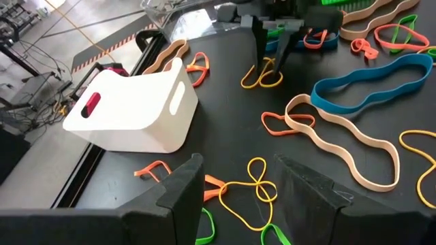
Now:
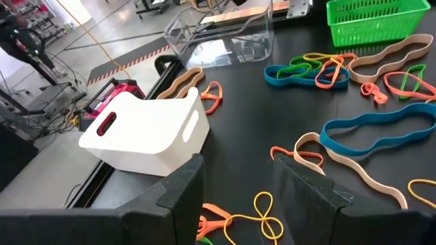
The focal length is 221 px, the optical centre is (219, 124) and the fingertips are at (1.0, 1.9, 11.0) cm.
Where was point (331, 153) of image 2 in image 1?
[322, 113]
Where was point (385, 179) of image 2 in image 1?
[377, 133]
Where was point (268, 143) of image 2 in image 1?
[259, 108]
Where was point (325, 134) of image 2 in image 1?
[315, 94]
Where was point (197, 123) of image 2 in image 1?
[184, 95]
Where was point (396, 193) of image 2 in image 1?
[389, 146]
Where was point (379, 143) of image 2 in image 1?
[370, 98]
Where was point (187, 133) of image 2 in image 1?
[173, 105]
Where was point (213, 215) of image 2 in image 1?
[208, 185]
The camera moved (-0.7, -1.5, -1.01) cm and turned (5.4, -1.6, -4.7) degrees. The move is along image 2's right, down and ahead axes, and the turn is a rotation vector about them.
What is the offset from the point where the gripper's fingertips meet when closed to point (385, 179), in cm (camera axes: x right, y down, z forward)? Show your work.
Match in image 1: (377, 133)
Lens distortion: small
With the camera's turn undone = (377, 133) rotated by (-5.4, 1.6, 4.7) degrees = (386, 168)
Disparity in y = 168 - 179 = -11 px
Pixels from centre = 168 - 124 = 44 px
Depth = (focal length · move down - pixels from centre · move ahead) / disparity = (221 · (-1.5) - 44 · (-1.01)) / (-11) = (-331.5 - (-44.44)) / (-11) = -287.06 / (-11) = 26.1 cm
Right of the camera ≈ 19.8 cm
Down from the camera ≈ 6.6 cm
From the fingertips = (right, down, depth) - fingertips = (19.8, 6.6, 26.1) - (1.0, 1.9, 11.0) = (18.8, 4.7, 15.1) cm
Between the fingers? no
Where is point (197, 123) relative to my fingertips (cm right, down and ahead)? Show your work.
Match in image 1: (184, 95)
Lens distortion: small
With the camera's turn undone = (184, 95) rotated by (-5.4, 1.6, 4.7) degrees = (192, 114)
Disparity in y = 114 - 123 = -9 px, too small to triangulate
Estimated depth ≈ 36.0 cm
Right of the camera = (x - centre x) · depth / focal length = (197 - 219) · 36.0 / 221 = -3.6 cm
Down from the camera = (y - centre y) · depth / focal length = (123 - 124) · 36.0 / 221 = -0.2 cm
From the fingertips = (right, down, depth) - fingertips = (-3.6, -0.2, 36.0) - (1.0, 1.9, 11.0) = (-4.6, -2.1, 25.0) cm
Between the fingers? no
